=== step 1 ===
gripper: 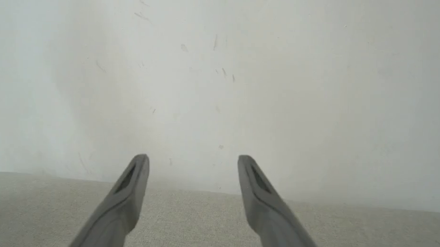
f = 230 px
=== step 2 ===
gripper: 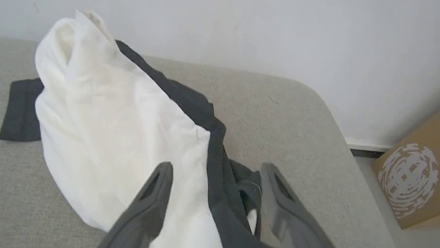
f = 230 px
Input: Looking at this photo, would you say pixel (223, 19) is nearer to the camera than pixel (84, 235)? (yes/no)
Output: no
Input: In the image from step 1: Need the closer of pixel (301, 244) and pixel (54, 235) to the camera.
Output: pixel (301, 244)
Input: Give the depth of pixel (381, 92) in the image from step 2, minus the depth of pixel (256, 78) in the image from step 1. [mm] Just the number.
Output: 180
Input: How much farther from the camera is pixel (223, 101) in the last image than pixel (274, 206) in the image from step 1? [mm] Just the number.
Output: 278
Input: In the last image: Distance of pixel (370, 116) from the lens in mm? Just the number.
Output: 706
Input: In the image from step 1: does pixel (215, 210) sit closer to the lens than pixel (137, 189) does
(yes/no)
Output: no
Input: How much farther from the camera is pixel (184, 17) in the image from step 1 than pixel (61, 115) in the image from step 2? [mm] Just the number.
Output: 226
